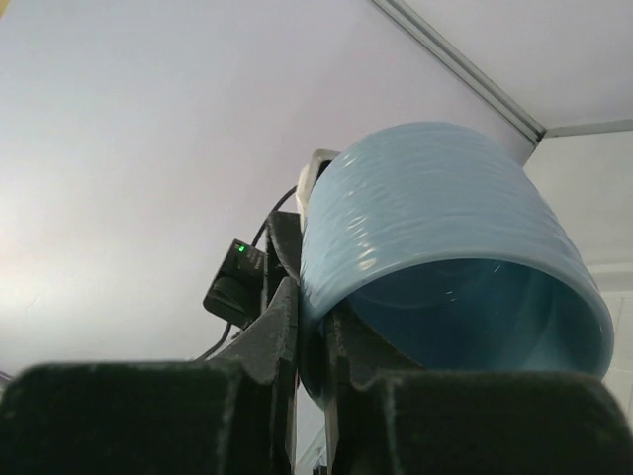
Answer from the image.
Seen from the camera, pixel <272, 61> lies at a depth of 72.5 centimeters.
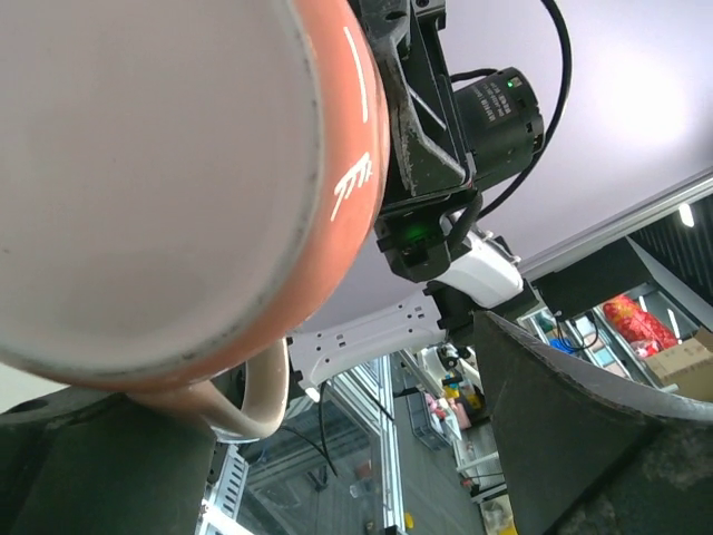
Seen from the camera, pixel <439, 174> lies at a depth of 16.0 centimeters.
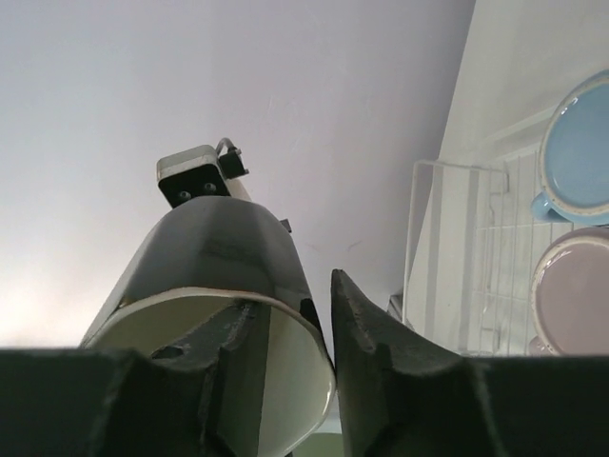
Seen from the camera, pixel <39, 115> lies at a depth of 65.6 centimeters.
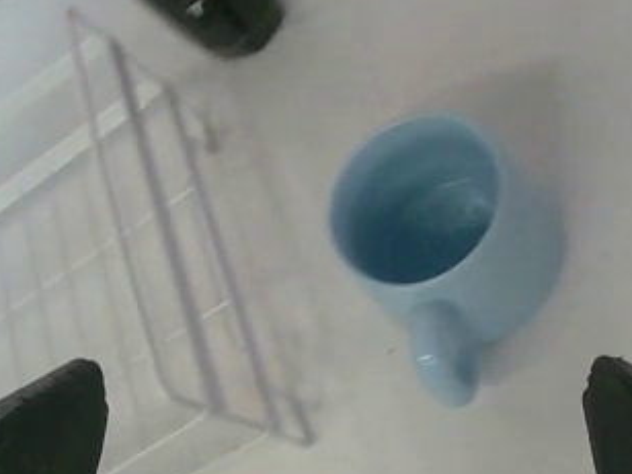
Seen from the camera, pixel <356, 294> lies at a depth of 46.6 centimeters.
